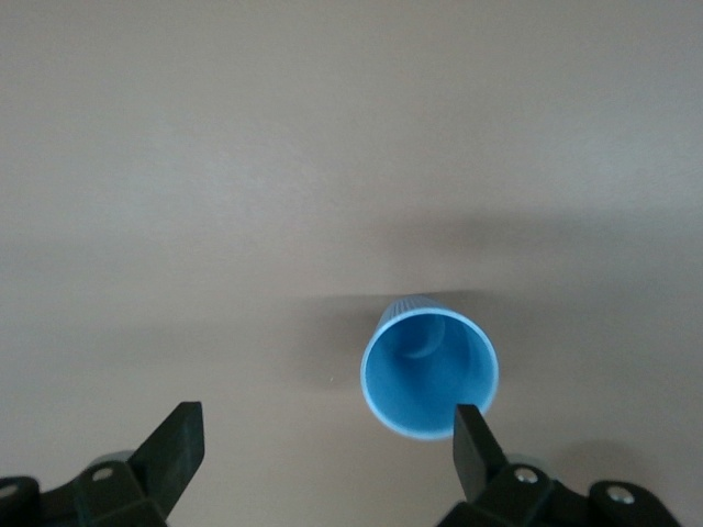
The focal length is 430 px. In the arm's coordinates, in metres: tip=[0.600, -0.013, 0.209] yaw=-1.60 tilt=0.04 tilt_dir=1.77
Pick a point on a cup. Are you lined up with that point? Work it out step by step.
Cup: at (431, 361)
Going straight down, the gripper lands at: (353, 317)
Error right in the picture ~ 0.064 m
Error up in the picture ~ -0.034 m
Picture right, in the arm's axes = (cos(yaw), sin(yaw)) = (cos(-1.60), sin(-1.60)) = (-0.029, -1.000)
Picture up, in the arm's axes = (-sin(yaw), cos(yaw)) = (1.000, -0.029)
Move = error right * picture right + error up * picture up = 0.064 * (-0.029, -1.000) + (-0.034) * (1.000, -0.029) = (-0.036, -0.063) m
New position = tip + move = (0.600, -0.013) + (-0.036, -0.063) = (0.564, -0.076) m
Length of the move = sqrt((-0.036)**2 + (-0.063)**2) = 0.073 m
Lined up (within 0.02 m)? 0.073 >= 0.02, so no
